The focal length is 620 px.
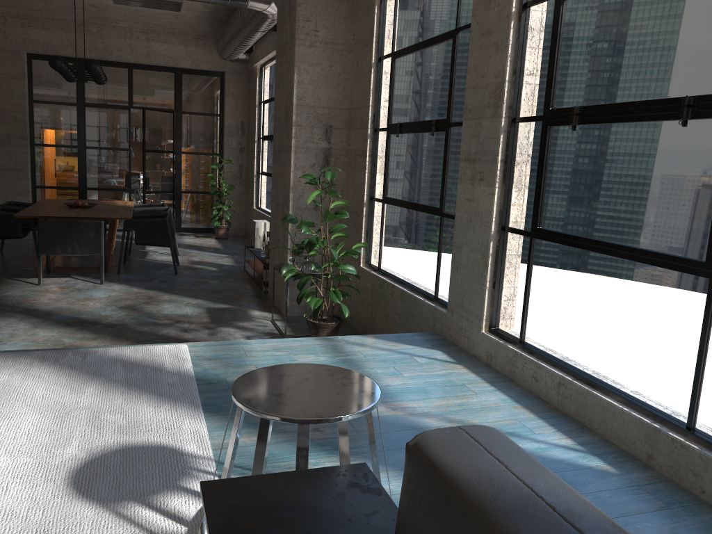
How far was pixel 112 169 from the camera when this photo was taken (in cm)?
1158

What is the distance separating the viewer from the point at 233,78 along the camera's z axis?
38.5 ft

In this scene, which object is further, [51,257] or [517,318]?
[51,257]

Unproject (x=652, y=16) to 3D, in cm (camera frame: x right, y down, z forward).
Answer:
(124, -105, 259)

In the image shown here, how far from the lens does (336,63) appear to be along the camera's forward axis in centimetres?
600

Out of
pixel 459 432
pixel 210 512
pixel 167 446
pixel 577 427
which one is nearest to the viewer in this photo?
pixel 459 432

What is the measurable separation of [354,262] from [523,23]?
9.95 ft

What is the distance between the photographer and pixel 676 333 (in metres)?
2.48

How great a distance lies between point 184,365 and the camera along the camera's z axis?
336cm

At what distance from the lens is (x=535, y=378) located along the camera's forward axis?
3.25m

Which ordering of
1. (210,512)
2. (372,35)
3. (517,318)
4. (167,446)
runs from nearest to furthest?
(210,512) → (167,446) → (517,318) → (372,35)

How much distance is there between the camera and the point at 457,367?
360cm

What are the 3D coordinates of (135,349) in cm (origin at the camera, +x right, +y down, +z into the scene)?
(-128, 48, 358)

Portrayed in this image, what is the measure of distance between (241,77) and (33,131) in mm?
3847

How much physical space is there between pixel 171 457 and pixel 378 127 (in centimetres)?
389

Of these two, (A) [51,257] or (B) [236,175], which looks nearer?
(A) [51,257]

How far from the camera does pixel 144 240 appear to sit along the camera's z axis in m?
7.89

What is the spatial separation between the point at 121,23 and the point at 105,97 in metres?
1.35

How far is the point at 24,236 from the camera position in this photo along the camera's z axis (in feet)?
26.4

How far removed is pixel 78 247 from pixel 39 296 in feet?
2.74

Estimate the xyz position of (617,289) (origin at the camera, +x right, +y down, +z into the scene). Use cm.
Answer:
(118, 10, 279)

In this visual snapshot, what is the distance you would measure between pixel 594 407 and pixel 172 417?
1898 millimetres

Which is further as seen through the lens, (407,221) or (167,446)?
(407,221)
